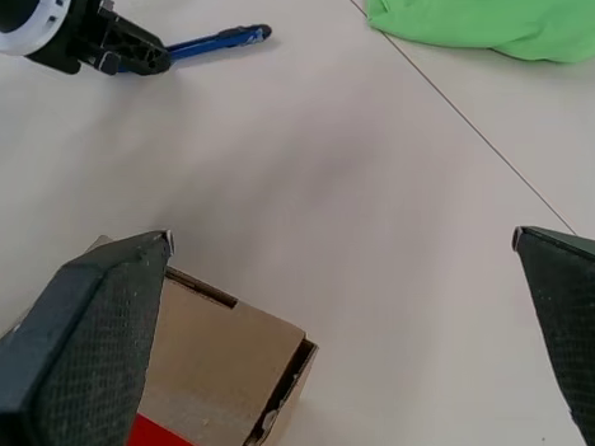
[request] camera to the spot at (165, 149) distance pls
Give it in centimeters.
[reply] 32cm
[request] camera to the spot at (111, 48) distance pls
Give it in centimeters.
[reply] 30cm
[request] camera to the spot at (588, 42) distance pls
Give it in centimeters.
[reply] 40cm
